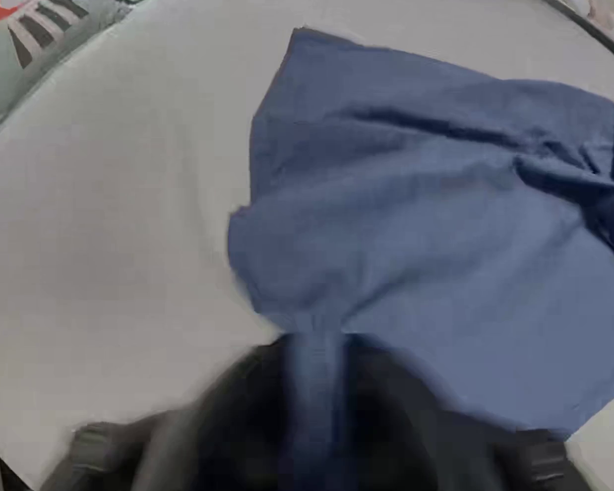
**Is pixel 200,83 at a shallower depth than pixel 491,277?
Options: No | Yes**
No

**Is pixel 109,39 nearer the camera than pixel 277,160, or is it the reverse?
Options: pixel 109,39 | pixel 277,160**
pixel 277,160

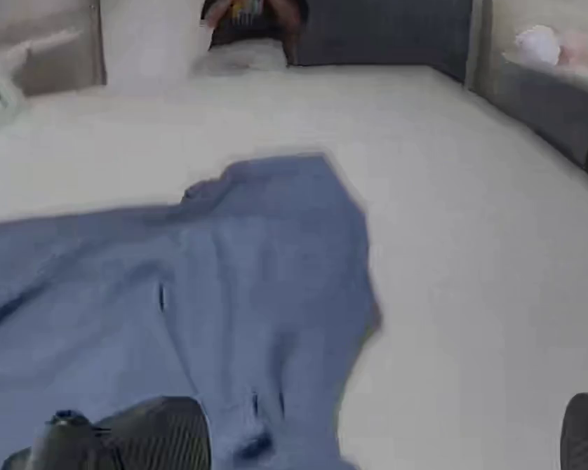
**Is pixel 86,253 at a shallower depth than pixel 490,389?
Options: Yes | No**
No

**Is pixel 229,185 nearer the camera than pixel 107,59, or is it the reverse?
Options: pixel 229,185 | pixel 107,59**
pixel 229,185

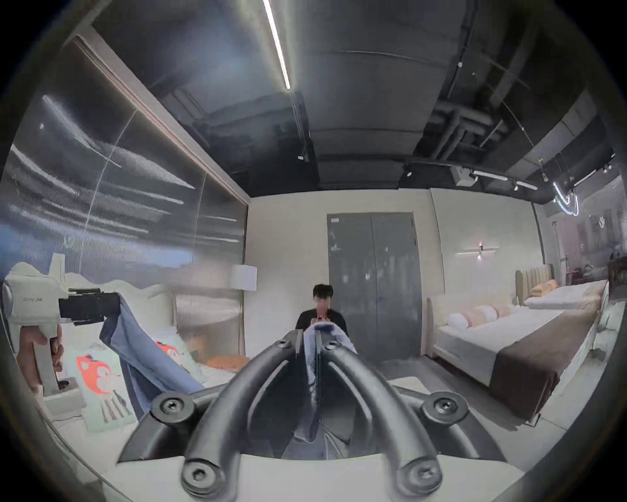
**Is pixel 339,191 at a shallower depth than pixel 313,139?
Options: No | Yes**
No

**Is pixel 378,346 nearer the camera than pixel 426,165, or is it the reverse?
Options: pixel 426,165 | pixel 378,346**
pixel 378,346

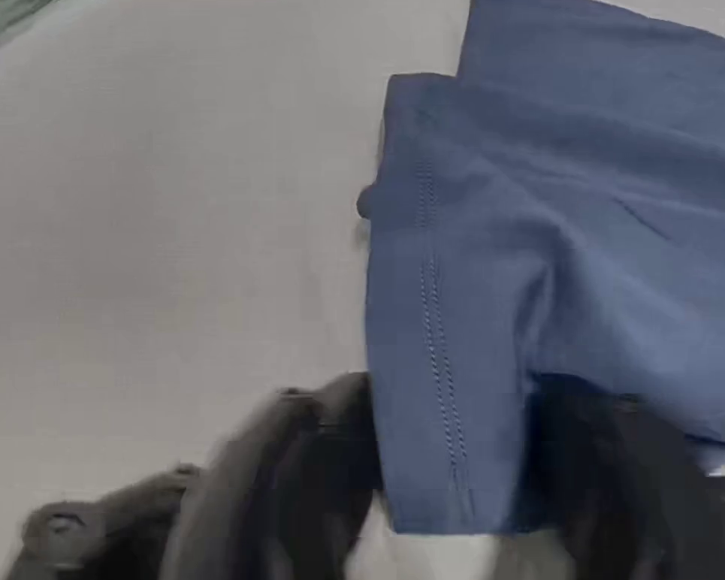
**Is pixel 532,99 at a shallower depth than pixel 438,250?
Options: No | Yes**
No

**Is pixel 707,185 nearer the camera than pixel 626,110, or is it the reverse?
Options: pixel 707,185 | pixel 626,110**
pixel 707,185

